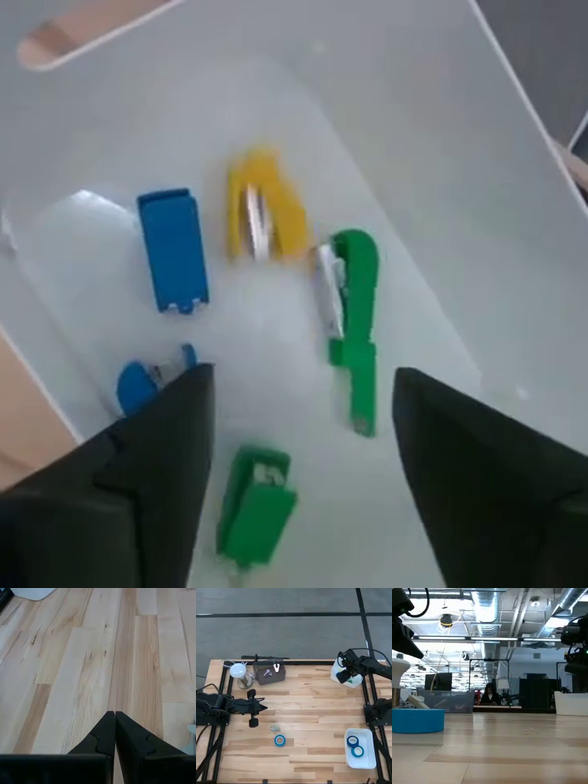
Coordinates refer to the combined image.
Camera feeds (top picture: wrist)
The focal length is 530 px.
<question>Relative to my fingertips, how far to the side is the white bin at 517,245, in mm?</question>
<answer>right by 66 millimeters</answer>
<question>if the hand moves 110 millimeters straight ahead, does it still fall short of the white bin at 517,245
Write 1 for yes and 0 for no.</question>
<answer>0</answer>
